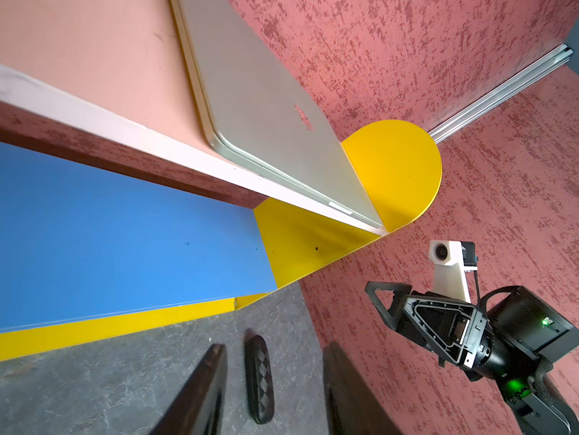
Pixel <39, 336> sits 31 centimetres from the camera.
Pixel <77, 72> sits 8 centimetres from the camera.
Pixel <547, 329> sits 31 centimetres from the camera.
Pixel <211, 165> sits 12 centimetres from the camera.
